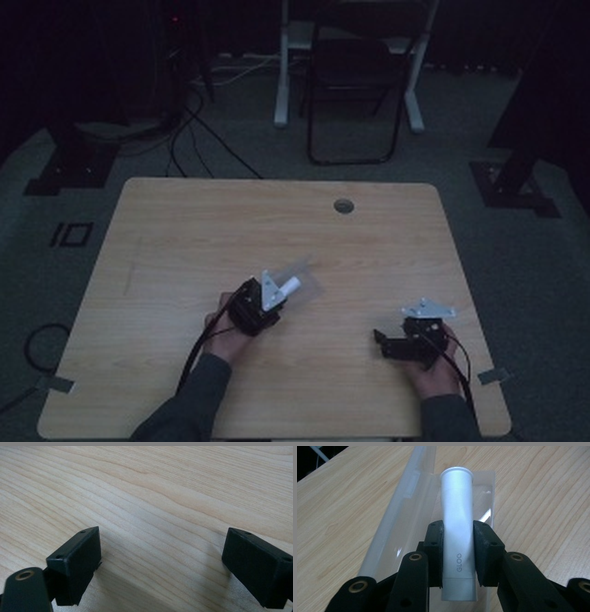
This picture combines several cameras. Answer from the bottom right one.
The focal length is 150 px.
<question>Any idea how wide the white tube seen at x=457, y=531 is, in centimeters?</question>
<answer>1.7 centimeters</answer>
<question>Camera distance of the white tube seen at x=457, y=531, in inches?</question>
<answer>3.5 inches</answer>
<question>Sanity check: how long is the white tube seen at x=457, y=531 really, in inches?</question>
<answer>3.2 inches</answer>
